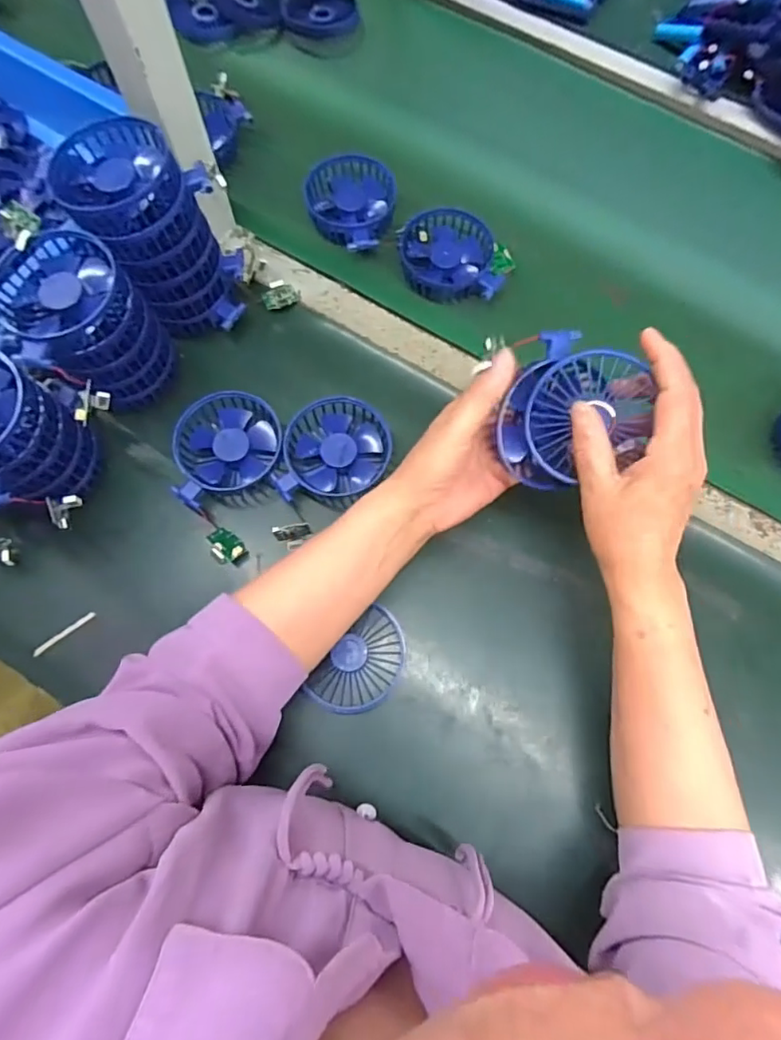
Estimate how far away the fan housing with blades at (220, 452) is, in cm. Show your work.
Opposite edges: (202, 397), (202, 514)
Actual size ≈ 10.2 cm
Size in pixels = 514 − 397 = 117 px
Focal length ≈ 560 px
Depth = focal length × actual size / size in pixels = 560 × 10.2 / 117 = 48.8 cm
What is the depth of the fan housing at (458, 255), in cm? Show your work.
Opposite edges: (403, 273), (505, 273)
Actual size ≈ 10.0 cm
Size in pixels = 505 − 403 = 102 px
Depth = focal length × actual size / size in pixels = 560 × 10.0 / 102 = 54.9 cm
